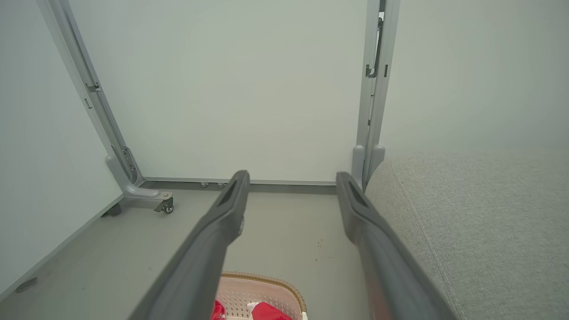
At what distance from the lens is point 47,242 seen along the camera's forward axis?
2.050ft

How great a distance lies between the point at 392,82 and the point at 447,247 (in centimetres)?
53.7

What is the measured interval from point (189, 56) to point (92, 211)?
2.138 ft

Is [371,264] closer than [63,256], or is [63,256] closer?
[371,264]

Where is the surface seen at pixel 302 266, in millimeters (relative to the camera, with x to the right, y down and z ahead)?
(55, 313, 633)

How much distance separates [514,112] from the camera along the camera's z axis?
639mm

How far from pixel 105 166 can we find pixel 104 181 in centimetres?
5.5

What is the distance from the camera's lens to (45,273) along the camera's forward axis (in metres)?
0.673

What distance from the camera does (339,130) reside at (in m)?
0.760

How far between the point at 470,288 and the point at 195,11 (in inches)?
33.91

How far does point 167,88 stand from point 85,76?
306mm

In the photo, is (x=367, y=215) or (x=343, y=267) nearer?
(x=367, y=215)

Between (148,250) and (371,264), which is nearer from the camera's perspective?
(371,264)

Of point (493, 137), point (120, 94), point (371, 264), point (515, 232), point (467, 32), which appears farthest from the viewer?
point (120, 94)

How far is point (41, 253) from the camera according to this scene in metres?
0.608

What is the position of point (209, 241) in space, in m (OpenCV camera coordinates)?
(-0.025, 0.028, 0.073)

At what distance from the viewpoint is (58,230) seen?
0.656 m

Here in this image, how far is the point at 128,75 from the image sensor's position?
30.52 inches

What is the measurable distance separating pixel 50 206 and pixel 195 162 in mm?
466

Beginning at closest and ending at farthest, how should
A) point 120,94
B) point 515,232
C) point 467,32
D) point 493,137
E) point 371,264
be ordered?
point 371,264 < point 515,232 < point 467,32 < point 493,137 < point 120,94

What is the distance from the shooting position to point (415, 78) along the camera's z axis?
25.41 inches

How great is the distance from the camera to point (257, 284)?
18.12 inches

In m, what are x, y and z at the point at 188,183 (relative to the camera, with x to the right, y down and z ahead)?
(-0.469, 0.120, 1.077)
